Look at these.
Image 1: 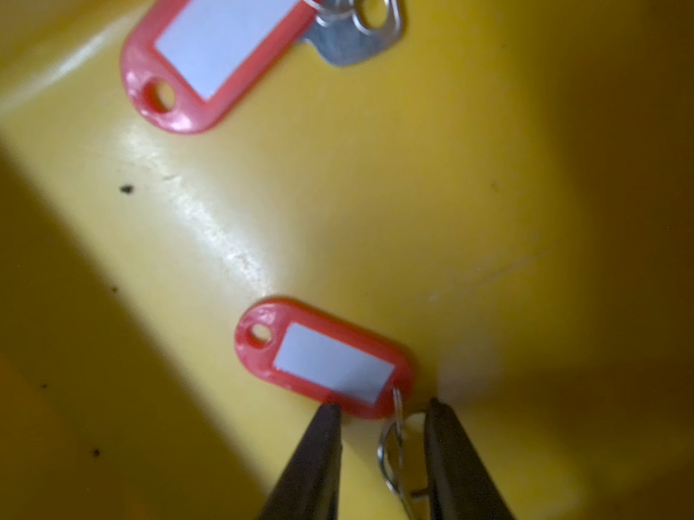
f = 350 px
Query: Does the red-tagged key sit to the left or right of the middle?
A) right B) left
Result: B)
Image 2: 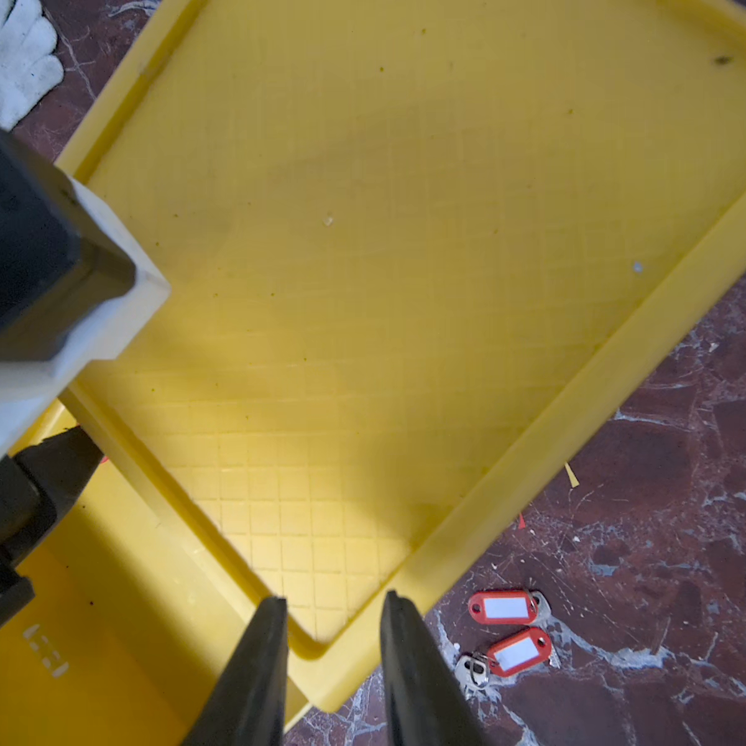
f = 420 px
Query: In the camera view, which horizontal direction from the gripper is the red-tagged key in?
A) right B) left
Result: A)
